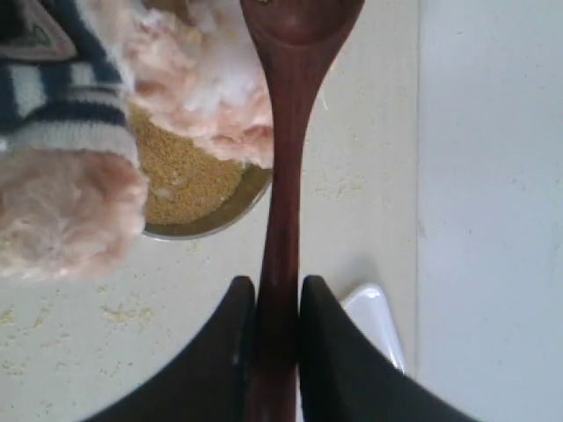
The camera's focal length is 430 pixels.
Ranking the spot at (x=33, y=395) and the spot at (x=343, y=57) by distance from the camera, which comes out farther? the spot at (x=343, y=57)
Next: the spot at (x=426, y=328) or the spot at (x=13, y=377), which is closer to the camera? the spot at (x=13, y=377)
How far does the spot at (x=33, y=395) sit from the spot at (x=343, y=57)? about 36.2cm
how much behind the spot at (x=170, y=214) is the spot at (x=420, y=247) about 23.8cm
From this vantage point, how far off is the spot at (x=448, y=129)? about 45.4cm
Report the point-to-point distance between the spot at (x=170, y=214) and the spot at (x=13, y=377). about 14.9cm
